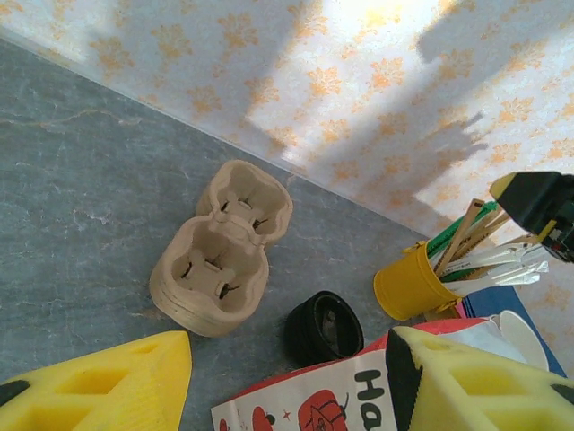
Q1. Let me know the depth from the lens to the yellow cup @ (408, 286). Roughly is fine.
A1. About 54 cm from the camera.

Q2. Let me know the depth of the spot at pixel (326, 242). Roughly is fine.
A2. About 59 cm from the camera.

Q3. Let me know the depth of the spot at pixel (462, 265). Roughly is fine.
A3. About 52 cm from the camera.

